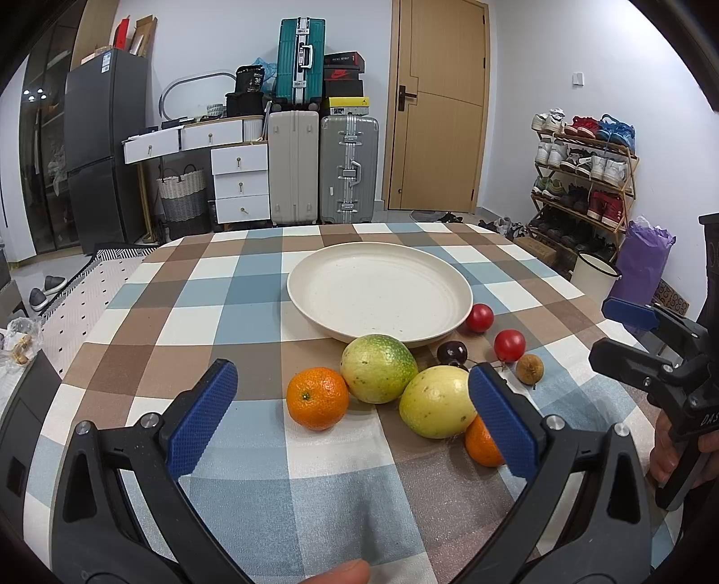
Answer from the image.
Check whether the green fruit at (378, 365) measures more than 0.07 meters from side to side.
No

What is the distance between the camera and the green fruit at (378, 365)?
0.187 meters

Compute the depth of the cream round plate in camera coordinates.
0.356 meters

